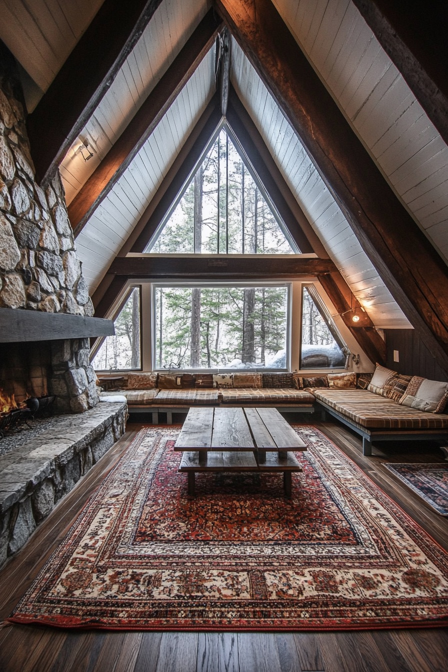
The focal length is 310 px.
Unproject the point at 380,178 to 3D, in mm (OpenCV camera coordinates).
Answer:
(1304, -1316, 2598)

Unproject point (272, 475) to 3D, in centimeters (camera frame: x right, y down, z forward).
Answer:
(45, 131, 291)

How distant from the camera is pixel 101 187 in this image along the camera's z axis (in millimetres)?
3201

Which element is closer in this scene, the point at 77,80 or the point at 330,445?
the point at 77,80

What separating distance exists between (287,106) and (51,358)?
325 centimetres

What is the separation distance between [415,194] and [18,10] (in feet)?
9.84

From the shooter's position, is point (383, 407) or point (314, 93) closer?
point (314, 93)

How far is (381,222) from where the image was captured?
261 cm

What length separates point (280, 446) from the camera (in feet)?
7.97

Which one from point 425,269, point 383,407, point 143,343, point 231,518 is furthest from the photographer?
point 143,343

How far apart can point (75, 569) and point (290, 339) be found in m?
4.23

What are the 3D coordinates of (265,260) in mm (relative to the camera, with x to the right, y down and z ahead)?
(641, -1178, 4840)

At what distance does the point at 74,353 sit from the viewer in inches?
133

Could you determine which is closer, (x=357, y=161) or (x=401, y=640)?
(x=401, y=640)

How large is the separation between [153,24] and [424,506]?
4476 millimetres

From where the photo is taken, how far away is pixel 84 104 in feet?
7.75

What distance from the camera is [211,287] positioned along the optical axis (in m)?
5.34

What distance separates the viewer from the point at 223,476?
113 inches

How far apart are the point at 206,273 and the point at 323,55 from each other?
294cm

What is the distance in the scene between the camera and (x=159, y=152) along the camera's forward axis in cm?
410

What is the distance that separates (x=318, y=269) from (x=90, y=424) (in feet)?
12.4

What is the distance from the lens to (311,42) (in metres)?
2.45

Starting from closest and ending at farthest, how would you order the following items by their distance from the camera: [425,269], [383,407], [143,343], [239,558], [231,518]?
[239,558], [231,518], [425,269], [383,407], [143,343]
